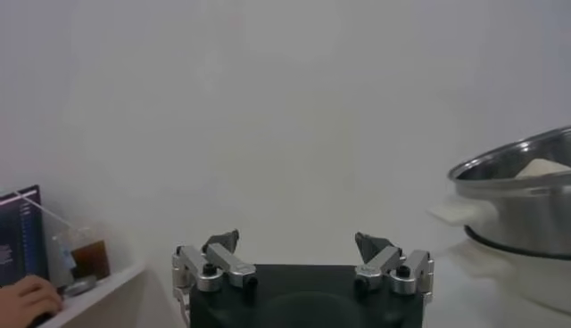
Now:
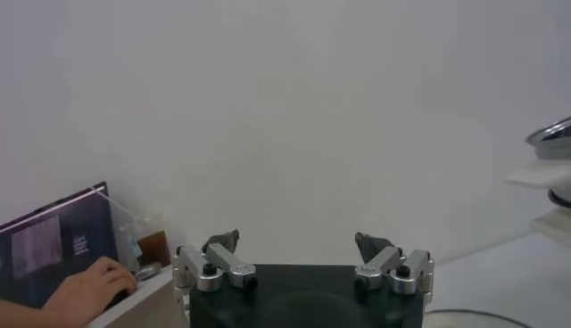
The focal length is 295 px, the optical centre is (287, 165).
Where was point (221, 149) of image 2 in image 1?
[169, 157]
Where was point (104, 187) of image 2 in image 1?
[36, 191]
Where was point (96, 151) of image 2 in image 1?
[28, 152]
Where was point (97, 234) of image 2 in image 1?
[24, 244]
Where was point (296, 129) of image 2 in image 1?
[247, 142]
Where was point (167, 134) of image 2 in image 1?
[110, 138]
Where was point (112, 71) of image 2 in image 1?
[50, 67]
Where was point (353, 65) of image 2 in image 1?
[306, 82]
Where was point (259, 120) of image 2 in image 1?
[209, 130]
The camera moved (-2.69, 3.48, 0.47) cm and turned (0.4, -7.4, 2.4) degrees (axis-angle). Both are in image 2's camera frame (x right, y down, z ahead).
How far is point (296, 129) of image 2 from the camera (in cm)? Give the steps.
Same point in image 1: (247, 142)
Lens distortion: small
Corrected for the turn = (247, 142) rotated by (-0.4, 7.4, -2.4) degrees = (284, 145)
Shift in y = 145 − 129 = 16 px
Pixels from centre = 145 − 165 = -20 px
Depth = (focal length × move down − pixels from centre × move ahead) / shift = (295 × 3.48 − (-20) × 0.47) / 16 = (1026.6 − (-9.4)) / 16 = 1036 / 16 = 64.8 cm
